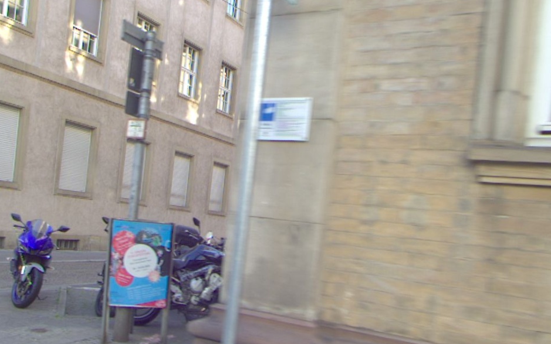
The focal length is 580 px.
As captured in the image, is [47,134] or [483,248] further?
[47,134]

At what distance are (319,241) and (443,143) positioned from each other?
0.71m

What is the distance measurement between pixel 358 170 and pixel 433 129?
0.39 m

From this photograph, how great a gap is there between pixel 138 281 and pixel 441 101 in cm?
398

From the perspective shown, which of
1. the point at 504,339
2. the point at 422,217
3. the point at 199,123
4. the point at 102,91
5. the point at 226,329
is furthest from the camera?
the point at 199,123

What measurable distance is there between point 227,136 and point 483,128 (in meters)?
23.7

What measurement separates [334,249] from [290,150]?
0.53 meters

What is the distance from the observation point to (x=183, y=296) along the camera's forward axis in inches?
268

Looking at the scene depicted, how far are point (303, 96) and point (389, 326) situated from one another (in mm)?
1159

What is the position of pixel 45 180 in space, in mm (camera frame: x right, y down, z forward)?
(-6786, 225, 16542)

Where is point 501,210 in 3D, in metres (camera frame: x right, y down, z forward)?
(0.97, 0.16, 2.61)

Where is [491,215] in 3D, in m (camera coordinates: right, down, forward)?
(0.93, 0.19, 2.63)

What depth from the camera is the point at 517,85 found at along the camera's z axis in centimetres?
267

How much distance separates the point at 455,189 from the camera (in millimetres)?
2719

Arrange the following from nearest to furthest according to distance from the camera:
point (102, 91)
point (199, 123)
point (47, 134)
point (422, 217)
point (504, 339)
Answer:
point (504, 339), point (422, 217), point (47, 134), point (102, 91), point (199, 123)

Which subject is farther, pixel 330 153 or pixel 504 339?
pixel 330 153

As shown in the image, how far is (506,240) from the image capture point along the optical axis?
8.49 ft

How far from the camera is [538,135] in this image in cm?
282

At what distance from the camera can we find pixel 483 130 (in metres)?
2.68

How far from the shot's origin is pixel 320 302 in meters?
2.90

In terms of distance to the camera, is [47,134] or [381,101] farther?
[47,134]

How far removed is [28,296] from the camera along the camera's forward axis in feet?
23.8

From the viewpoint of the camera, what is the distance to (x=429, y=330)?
2674mm
